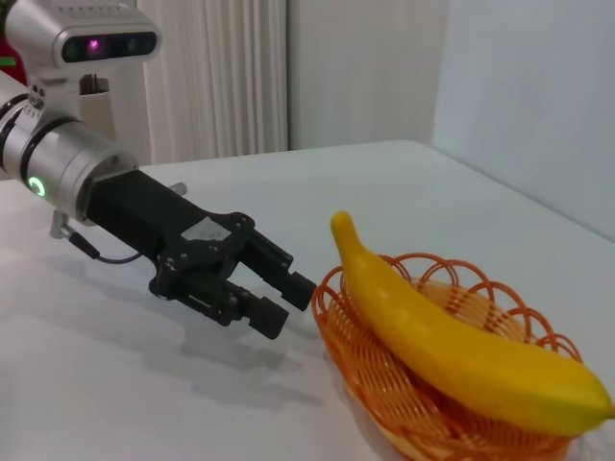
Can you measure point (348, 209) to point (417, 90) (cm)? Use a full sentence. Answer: A straight line from point (348, 209) to point (417, 90) would be 73.6 cm long.
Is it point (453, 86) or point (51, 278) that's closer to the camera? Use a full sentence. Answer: Between point (453, 86) and point (51, 278), the one closer to the camera is point (51, 278).
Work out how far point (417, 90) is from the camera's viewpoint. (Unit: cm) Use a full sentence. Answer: Point (417, 90) sits 124.9 cm from the camera.
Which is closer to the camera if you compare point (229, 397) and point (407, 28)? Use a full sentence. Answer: Between point (229, 397) and point (407, 28), the lens is nearest to point (229, 397).
